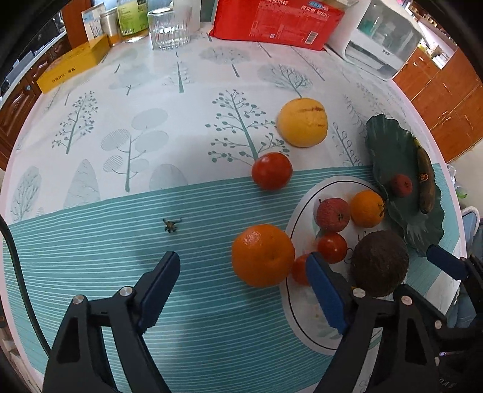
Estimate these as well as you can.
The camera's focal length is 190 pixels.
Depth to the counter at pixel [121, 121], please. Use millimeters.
Its depth is about 171 millimeters.
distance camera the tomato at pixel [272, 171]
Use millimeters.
148 millimeters.
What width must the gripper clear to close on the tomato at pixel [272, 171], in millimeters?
Something like 36 millimeters.
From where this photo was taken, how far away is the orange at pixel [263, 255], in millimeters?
115 millimeters.
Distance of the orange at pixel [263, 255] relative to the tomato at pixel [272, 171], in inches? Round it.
Best guess: 3 inches.
